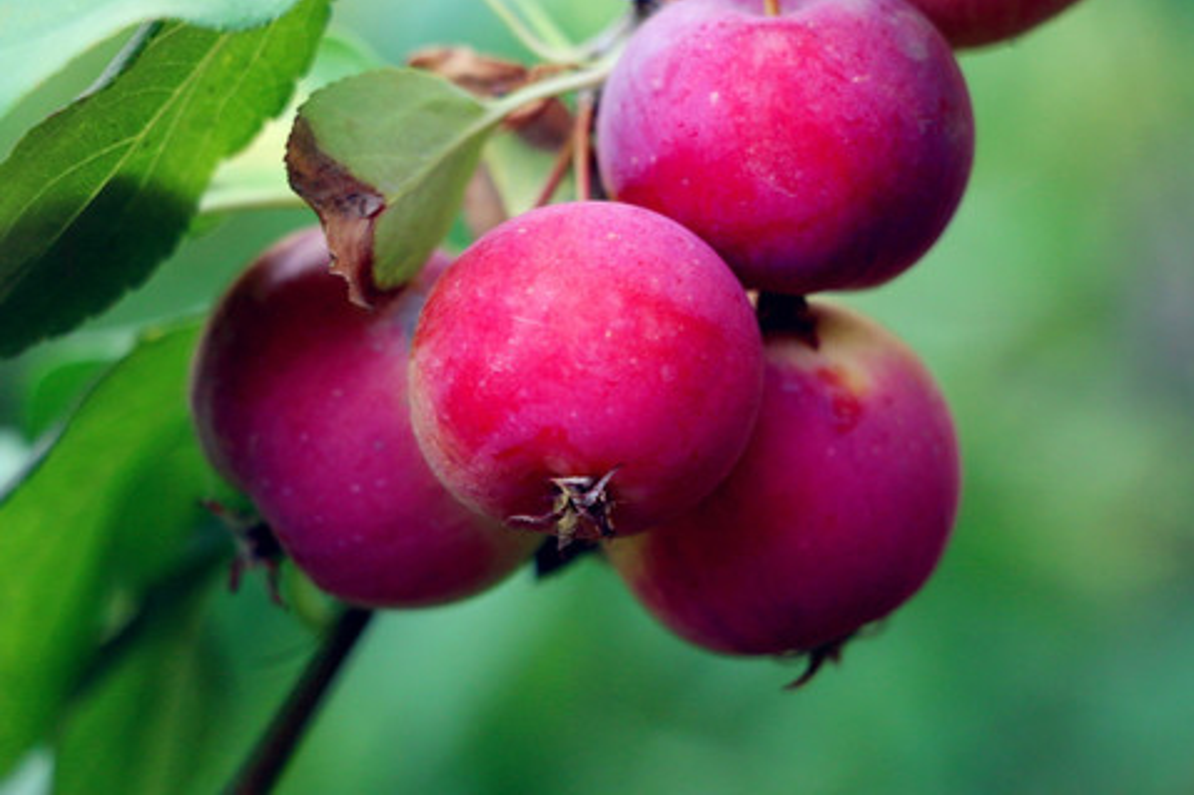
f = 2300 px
For this image, determine the depth of the fruit stem at [584, 145]. [millimeters] Answer: About 236mm
What distance is the fruit calyx at [574, 512] from the camera at, in millimeters? Answer: About 199mm
Is it the case that the surface at [337, 432] is closer to the camera than the surface at [636, 499]? Write 1 for yes and 0 for no. Answer: 0
Find the distance between the crabapple at [337, 434] and the camera. [millimeters] Answer: About 233mm
